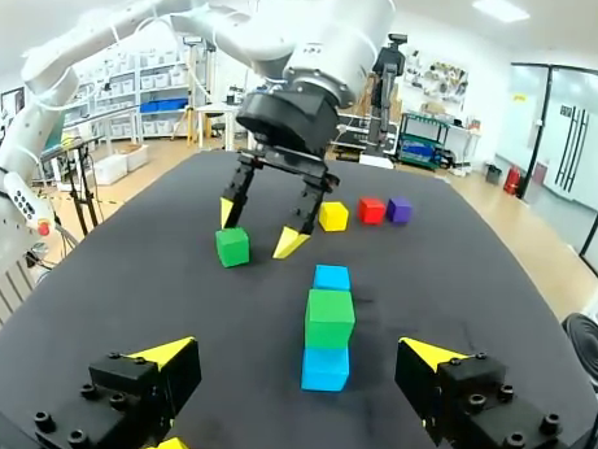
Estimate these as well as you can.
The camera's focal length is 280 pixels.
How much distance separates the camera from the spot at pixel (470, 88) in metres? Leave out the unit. 3.602
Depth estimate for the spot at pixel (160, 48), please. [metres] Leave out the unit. 3.456
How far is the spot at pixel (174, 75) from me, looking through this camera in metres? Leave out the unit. 3.675
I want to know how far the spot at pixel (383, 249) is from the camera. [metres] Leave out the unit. 0.350
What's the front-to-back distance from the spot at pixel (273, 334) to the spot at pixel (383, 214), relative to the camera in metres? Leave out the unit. 0.189
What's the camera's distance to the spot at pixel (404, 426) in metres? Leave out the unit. 0.145
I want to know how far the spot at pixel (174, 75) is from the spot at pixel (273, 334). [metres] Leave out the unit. 4.740
